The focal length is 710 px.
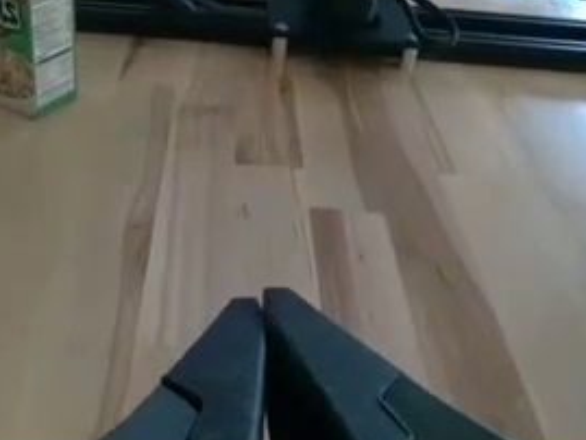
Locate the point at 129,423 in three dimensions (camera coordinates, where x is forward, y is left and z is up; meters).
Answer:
(0.065, 0.015, -0.019)

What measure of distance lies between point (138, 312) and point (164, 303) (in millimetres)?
14

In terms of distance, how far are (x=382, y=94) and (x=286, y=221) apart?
0.611 ft

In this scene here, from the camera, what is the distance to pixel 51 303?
329mm

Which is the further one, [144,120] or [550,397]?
[144,120]

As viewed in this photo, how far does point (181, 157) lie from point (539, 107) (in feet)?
0.945

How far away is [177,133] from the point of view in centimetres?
46.5

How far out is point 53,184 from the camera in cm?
40.2

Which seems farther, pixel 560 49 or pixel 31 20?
pixel 560 49

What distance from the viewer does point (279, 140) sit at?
47.5cm

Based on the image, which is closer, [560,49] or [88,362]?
[88,362]

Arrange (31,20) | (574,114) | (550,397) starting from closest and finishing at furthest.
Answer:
1. (550,397)
2. (31,20)
3. (574,114)

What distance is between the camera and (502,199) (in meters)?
0.456

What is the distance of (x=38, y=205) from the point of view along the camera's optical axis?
1.262ft

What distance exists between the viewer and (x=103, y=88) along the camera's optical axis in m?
0.500

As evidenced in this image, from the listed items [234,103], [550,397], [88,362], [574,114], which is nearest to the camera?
[88,362]

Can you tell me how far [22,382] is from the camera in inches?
11.46

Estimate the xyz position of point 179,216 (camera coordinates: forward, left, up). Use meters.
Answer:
(0.395, 0.065, 0.002)

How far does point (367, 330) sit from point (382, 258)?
2.25 inches

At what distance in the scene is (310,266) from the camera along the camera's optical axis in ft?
1.241

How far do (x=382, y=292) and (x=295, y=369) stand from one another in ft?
0.964

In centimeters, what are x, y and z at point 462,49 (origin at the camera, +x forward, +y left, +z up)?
(61.3, -13.9, 14.4)

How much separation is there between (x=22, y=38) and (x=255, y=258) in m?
0.202
